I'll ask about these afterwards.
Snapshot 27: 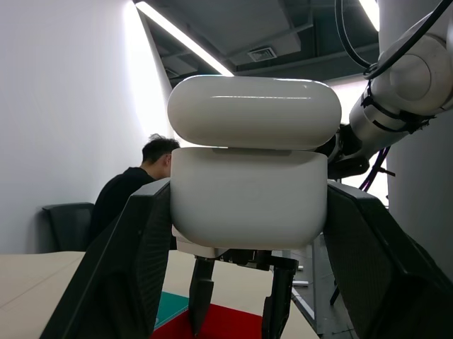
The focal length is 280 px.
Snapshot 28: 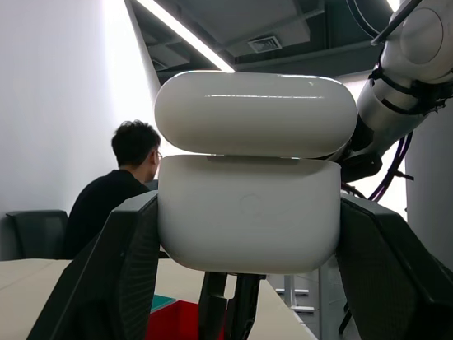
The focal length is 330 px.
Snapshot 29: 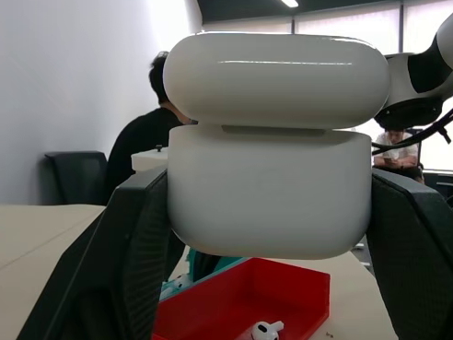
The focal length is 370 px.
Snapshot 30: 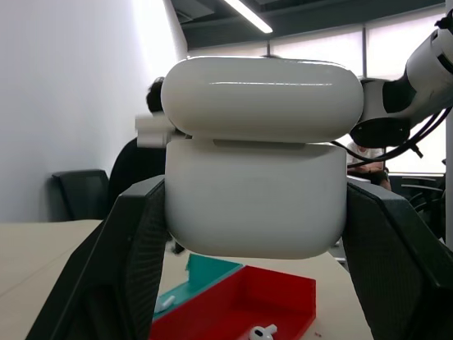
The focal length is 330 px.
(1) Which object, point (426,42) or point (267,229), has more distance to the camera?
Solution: Point (426,42)
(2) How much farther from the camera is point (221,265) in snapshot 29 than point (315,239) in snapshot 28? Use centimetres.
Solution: 29.5 centimetres
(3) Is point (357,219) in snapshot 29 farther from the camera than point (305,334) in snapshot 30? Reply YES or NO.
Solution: NO
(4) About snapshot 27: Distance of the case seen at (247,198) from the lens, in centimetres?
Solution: 8.5 centimetres
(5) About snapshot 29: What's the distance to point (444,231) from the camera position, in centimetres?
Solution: 6.3 centimetres
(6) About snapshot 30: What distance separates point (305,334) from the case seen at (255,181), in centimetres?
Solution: 25.4 centimetres
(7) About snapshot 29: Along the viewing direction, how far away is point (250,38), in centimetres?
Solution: 7.8 centimetres
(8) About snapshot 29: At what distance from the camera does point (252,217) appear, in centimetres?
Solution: 8.5 centimetres
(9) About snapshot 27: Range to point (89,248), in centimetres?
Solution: 6.5 centimetres
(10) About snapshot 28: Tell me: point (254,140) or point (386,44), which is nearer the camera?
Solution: Point (254,140)
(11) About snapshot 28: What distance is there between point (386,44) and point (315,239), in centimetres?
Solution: 27.3 centimetres
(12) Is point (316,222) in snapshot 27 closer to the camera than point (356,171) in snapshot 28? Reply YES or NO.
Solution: YES
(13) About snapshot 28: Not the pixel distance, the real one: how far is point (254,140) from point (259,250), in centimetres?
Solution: 2.8 centimetres
